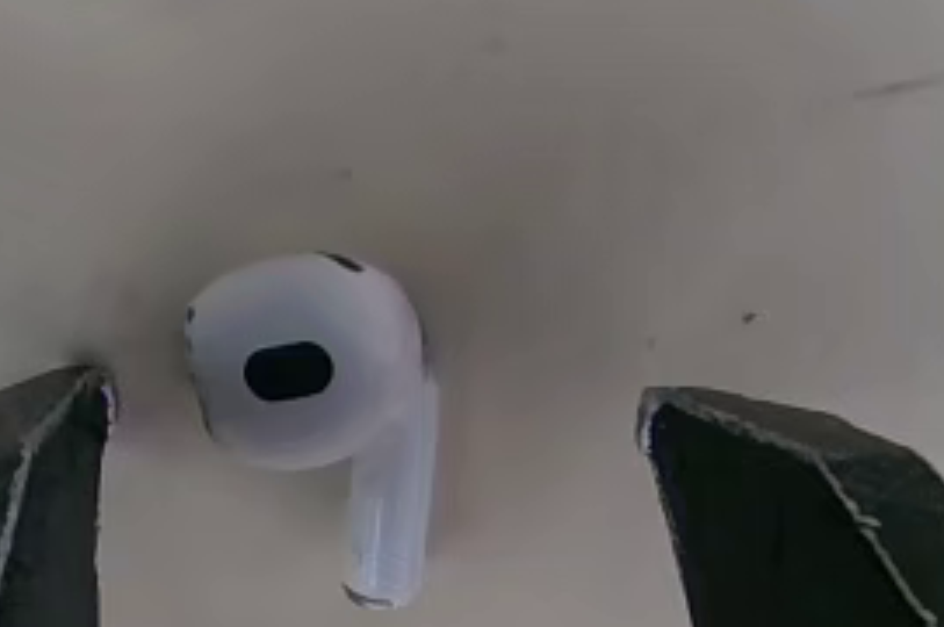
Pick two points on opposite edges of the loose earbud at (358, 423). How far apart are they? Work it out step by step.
True size ≈ 1.5 cm
Edges: (248, 461), (436, 398)
Size in pixels = √((436 − 248)² + (461 − 398)²) = 198 px
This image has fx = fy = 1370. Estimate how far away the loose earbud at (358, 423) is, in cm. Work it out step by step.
Depth = focal length × true size ÷ size in pixels = 1370 × 1.5 ÷ 198 = 10.4 cm
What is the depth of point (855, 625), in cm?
7.4
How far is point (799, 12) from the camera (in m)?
0.095
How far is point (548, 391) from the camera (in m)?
0.104
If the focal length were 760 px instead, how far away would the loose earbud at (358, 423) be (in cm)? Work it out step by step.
Depth = focal length × true size ÷ size in pixels = 760 × 1.5 ÷ 198 = 5.8 cm
